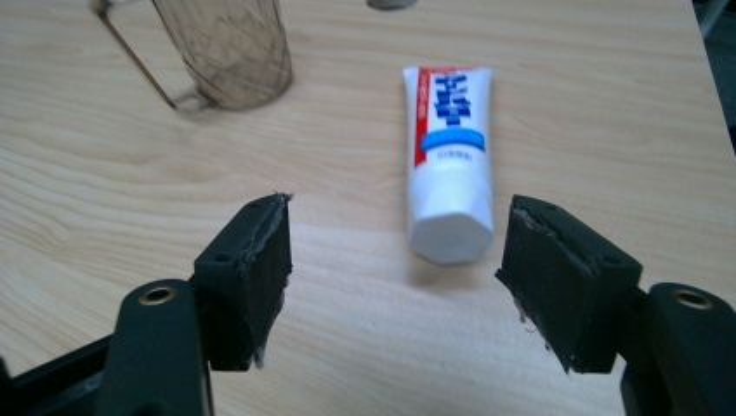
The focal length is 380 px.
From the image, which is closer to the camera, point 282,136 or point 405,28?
point 282,136

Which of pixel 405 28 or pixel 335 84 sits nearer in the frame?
pixel 335 84

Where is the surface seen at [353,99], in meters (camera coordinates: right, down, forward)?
(-0.010, -0.076, 0.265)

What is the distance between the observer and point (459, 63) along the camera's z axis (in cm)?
28.3

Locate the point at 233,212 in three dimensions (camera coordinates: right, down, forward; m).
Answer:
(-0.075, 0.003, 0.211)

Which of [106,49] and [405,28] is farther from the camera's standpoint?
[106,49]

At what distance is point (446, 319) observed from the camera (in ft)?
0.534

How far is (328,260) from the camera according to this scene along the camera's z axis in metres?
0.186

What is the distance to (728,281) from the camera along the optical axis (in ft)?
0.535

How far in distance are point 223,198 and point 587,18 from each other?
0.318 meters

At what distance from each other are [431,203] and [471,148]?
0.038m

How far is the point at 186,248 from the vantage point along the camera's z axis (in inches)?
7.80

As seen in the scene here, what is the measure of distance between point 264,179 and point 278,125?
4.9 cm

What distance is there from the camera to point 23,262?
0.664 feet

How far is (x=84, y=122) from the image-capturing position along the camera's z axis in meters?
0.278

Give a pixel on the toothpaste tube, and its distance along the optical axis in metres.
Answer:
(446,156), 0.169 metres

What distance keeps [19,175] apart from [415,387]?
28.3 cm

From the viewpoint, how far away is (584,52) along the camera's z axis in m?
0.278
